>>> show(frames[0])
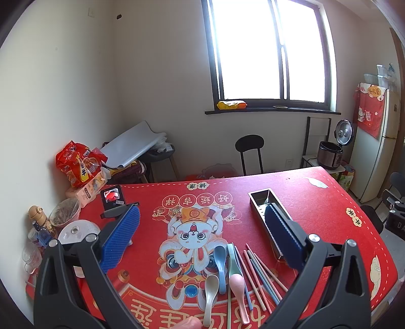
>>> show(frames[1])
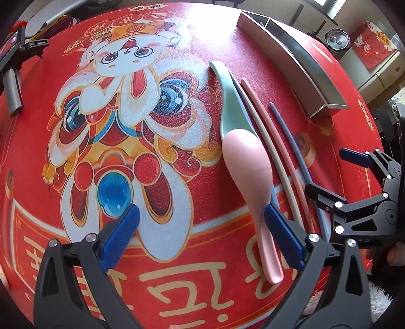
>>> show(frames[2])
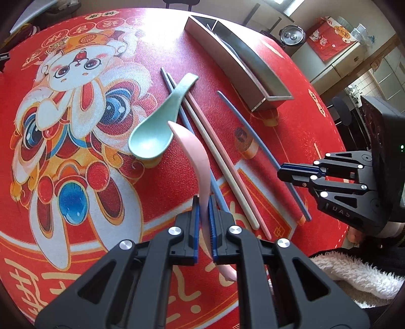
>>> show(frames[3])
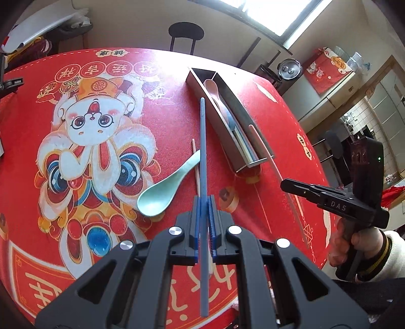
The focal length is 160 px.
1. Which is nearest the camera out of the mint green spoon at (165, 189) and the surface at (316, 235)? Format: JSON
{"result": "mint green spoon at (165, 189)"}
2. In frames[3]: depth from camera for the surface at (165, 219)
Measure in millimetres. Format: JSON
{"result_mm": 202}
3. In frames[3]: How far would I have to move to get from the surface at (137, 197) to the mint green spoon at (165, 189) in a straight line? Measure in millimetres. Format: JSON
{"result_mm": 41}
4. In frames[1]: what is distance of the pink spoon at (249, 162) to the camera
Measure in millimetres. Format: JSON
{"result_mm": 110}
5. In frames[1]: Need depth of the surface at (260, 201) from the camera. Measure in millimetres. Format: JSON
{"result_mm": 111}
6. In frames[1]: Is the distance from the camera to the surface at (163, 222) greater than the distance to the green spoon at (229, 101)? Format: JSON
{"result": false}
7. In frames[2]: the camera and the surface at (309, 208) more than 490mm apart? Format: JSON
{"result": false}
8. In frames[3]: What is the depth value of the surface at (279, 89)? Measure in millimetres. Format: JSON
{"result_mm": 1712}
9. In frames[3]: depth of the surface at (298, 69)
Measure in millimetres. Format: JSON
{"result_mm": 1107}
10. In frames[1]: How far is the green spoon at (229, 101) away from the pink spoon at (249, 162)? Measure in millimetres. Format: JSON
{"result_mm": 68}
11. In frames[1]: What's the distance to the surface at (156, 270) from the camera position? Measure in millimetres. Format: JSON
{"result_mm": 103}
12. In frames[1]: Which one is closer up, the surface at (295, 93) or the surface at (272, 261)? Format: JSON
{"result": "surface at (272, 261)"}
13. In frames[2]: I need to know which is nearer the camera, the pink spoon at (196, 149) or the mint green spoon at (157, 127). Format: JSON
{"result": "pink spoon"}
